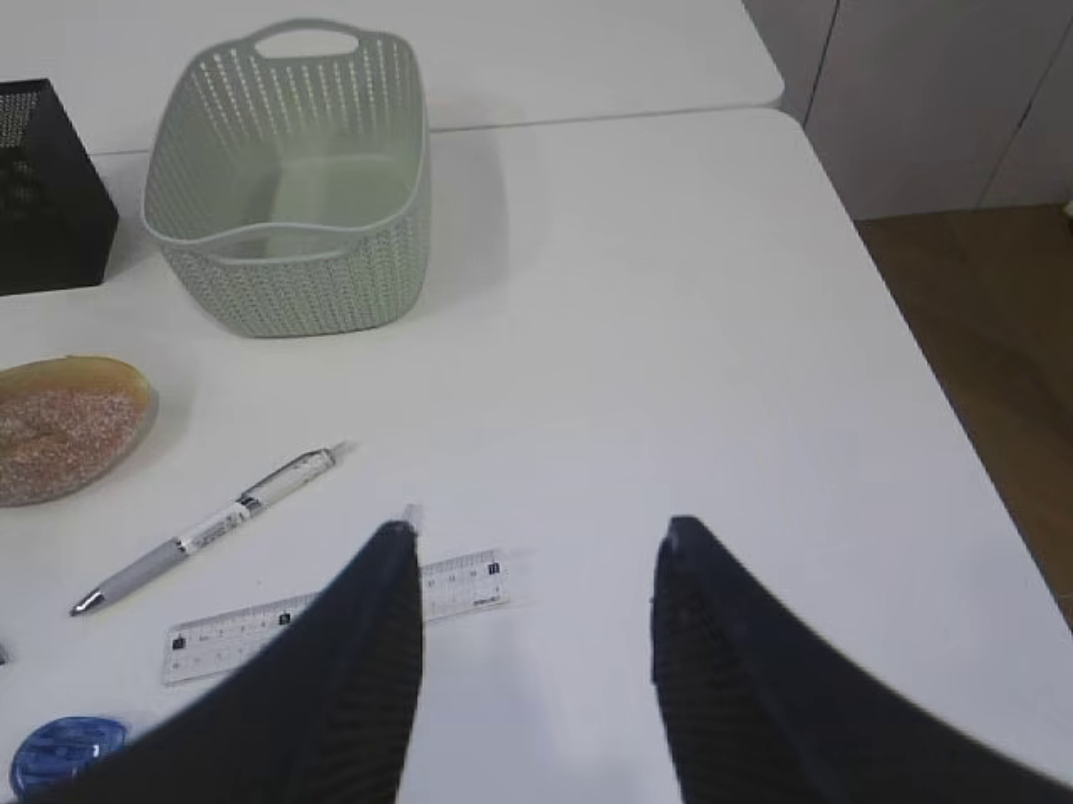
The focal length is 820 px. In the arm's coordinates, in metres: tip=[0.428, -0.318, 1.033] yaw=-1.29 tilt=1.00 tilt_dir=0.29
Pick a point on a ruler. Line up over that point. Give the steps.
Ruler: at (463, 585)
Where the gripper would land: (537, 774)
Gap right in the image ≈ -0.034 m
Gap up in the image ≈ 0.082 m
Image right, in the arm's axes = (cos(yaw), sin(yaw)) = (cos(-1.29), sin(-1.29)) = (0.277, -0.961)
Image up, in the arm's axes = (-sin(yaw), cos(yaw)) = (0.961, 0.277)
Move = gap right · image right + gap up · image up = -0.034 · (0.277, -0.961) + 0.082 · (0.961, 0.277) = (0.069, 0.055) m
Goal = tip + move = (0.428, -0.318) + (0.069, 0.055) = (0.497, -0.263) m
Length of the move = √(0.069² + 0.055²) = 0.088 m
Lined up already (within 0.02 m)? 0.088 ≥ 0.02, so no
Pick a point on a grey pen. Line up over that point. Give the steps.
Grey pen: at (289, 478)
Where the gripper would land: (537, 774)
Gap right in the image ≈ -0.126 m
Gap up in the image ≈ 0.144 m
Image right, in the arm's axes = (cos(yaw), sin(yaw)) = (cos(-1.29), sin(-1.29)) = (0.277, -0.961)
Image up, in the arm's axes = (-sin(yaw), cos(yaw)) = (0.961, 0.277)
Move = gap right · image right + gap up · image up = -0.126 · (0.277, -0.961) + 0.144 · (0.961, 0.277) = (0.103, 0.161) m
Goal = tip + move = (0.428, -0.318) + (0.103, 0.161) = (0.531, -0.157) m
Length of the move = √(0.103² + 0.161²) = 0.191 m
Lined up already (within 0.02 m)? 0.191 ≥ 0.02, so no
